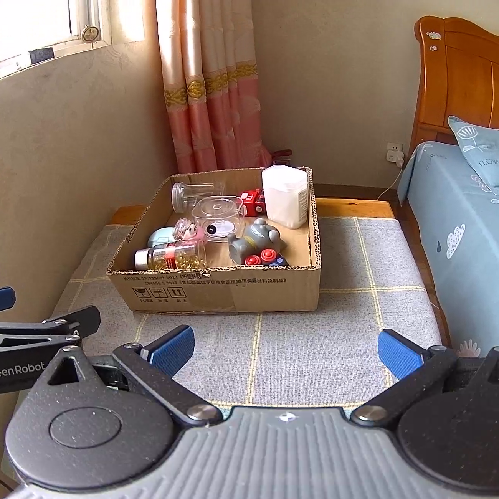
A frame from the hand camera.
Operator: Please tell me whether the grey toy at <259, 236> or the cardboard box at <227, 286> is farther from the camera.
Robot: The grey toy.
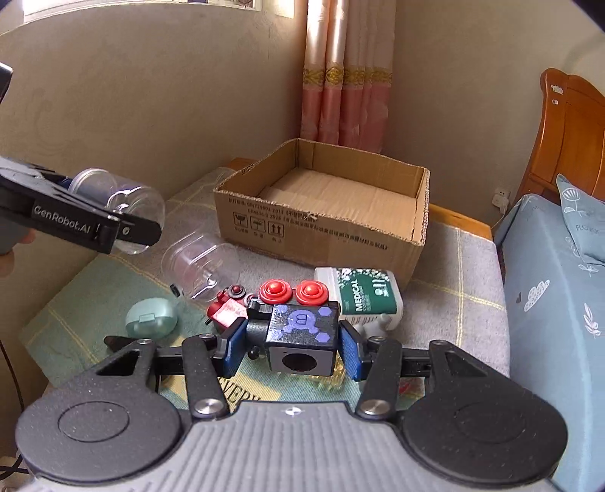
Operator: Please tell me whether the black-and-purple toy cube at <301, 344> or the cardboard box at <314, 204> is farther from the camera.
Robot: The cardboard box.
